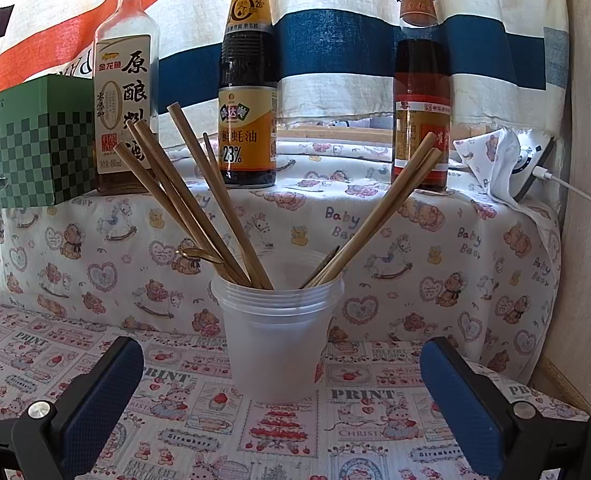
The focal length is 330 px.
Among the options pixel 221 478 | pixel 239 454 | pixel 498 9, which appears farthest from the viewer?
pixel 498 9

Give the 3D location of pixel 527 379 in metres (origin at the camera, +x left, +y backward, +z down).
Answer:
(-0.278, -0.296, 0.164)

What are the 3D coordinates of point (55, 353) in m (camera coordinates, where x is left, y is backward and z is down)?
(0.243, -0.257, 0.116)

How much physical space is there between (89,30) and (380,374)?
0.540 meters

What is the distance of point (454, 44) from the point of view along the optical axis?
265mm

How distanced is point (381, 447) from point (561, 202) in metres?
0.312

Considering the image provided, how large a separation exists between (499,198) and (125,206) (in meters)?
0.376

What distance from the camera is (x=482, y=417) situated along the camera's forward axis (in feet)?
0.211

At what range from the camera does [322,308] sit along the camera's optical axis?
21.2 cm

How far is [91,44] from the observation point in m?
0.311

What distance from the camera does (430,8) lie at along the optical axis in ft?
0.878

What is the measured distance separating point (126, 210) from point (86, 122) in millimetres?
125

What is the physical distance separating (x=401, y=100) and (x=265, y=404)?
310mm

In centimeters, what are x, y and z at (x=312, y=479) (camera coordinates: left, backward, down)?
(-1.2, -16.7, 14.9)

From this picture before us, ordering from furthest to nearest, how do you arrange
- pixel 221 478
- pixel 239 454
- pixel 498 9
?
pixel 498 9 → pixel 239 454 → pixel 221 478

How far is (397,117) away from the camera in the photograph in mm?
315

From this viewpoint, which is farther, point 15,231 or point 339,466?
point 15,231

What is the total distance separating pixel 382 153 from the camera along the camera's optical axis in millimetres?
398

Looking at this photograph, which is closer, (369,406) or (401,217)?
(369,406)

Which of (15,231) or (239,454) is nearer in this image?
(239,454)

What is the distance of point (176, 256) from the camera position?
300 millimetres

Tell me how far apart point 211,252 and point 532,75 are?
0.392 metres

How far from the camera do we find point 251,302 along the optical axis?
20.4cm
